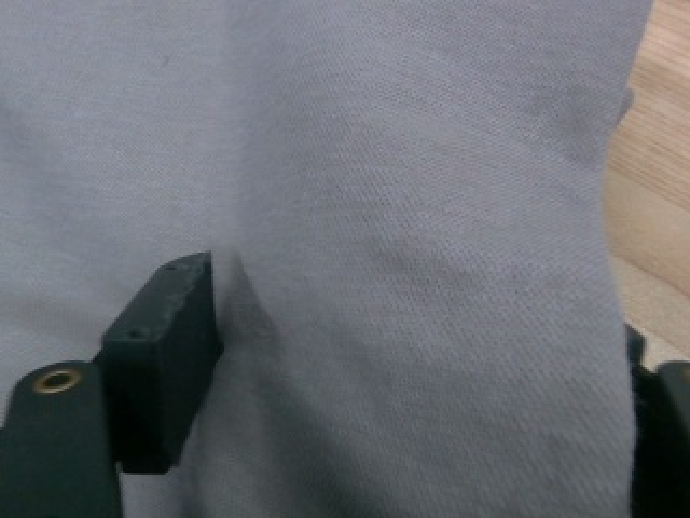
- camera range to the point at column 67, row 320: 0.095 meters
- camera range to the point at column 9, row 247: 0.100 meters
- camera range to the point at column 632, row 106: 0.127 meters
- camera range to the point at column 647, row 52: 0.131 meters
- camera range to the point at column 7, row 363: 0.092 meters
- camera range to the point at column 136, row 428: 0.064 meters
